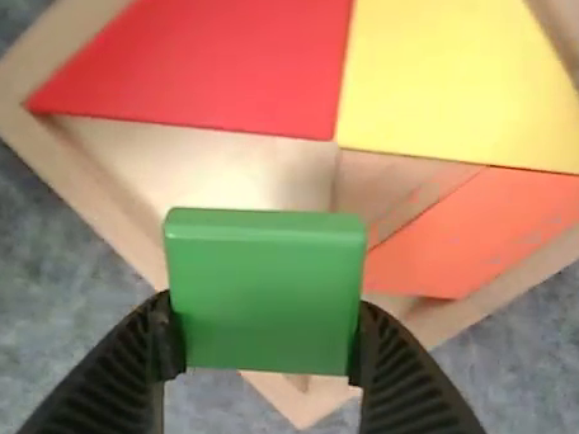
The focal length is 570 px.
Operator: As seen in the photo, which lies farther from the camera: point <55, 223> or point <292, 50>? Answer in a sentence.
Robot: Of point <55, 223> and point <292, 50>, the camera is farther from point <55, 223>.
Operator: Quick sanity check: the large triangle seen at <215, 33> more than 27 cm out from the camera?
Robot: No.
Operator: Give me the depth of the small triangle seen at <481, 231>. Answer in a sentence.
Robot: In this image, the depth of the small triangle seen at <481, 231> is roughly 13.6 cm.
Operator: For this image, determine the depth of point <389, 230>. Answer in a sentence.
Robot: Seen from the camera, point <389, 230> lies at a depth of 13.6 cm.
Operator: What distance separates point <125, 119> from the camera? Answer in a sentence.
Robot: In camera coordinates, point <125, 119> has a depth of 12.6 cm.
